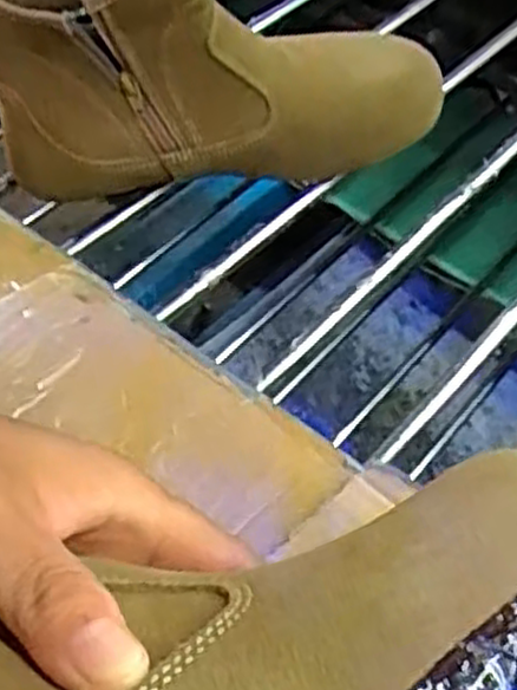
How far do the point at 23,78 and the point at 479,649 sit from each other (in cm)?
38.8

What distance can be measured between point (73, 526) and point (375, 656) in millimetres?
87

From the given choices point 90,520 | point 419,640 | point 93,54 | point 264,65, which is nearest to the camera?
point 419,640

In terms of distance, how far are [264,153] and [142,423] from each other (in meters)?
0.199

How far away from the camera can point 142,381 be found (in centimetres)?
38.9

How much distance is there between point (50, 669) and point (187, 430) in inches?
8.01

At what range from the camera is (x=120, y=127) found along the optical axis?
1.516ft

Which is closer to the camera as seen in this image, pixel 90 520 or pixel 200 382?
pixel 90 520

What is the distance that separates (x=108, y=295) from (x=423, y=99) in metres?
0.228

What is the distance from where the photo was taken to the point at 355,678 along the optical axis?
6.37 inches

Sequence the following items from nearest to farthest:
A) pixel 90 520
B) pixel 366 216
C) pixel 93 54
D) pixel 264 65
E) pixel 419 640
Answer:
pixel 419 640
pixel 90 520
pixel 93 54
pixel 264 65
pixel 366 216

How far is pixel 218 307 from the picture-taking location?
1.275 metres

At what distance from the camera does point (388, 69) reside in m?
0.520

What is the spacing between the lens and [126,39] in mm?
440

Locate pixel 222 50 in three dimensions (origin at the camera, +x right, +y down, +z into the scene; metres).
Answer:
(-0.019, -0.151, 0.449)

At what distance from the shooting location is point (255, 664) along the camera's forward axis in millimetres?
165

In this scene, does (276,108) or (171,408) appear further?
(276,108)

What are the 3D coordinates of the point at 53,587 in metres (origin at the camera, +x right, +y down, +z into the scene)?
(-0.043, 0.051, 0.179)

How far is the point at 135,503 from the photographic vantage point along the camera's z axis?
226 mm

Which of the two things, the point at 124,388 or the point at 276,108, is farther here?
the point at 276,108

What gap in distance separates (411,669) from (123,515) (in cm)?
9.1

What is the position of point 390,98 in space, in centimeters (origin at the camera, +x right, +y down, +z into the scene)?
(7.6, -14.4, 51.7)

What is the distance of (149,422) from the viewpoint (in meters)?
0.374
